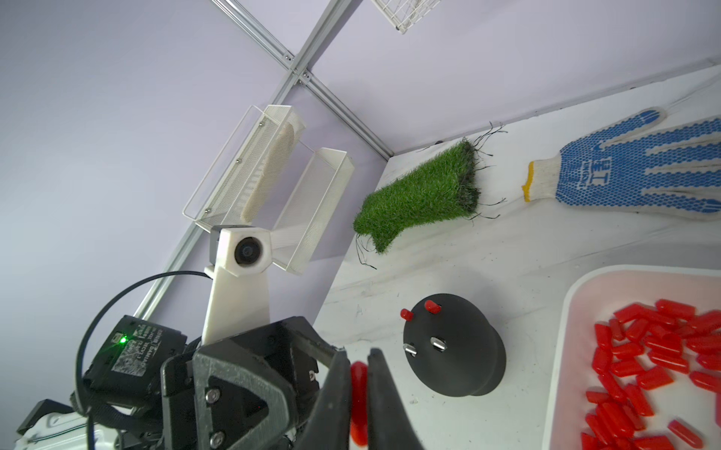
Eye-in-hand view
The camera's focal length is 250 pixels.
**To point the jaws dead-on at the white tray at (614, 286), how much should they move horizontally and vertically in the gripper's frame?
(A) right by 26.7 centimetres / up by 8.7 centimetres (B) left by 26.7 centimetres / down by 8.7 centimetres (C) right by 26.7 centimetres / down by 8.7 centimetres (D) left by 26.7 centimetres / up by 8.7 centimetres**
(C)

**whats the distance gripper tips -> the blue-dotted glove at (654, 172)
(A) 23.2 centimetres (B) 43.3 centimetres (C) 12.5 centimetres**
(B)

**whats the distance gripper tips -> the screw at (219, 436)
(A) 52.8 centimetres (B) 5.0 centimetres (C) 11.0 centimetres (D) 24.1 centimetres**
(C)

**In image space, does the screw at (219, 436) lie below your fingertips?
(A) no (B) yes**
(B)

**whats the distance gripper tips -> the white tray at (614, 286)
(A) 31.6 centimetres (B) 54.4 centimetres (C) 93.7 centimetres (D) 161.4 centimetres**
(A)

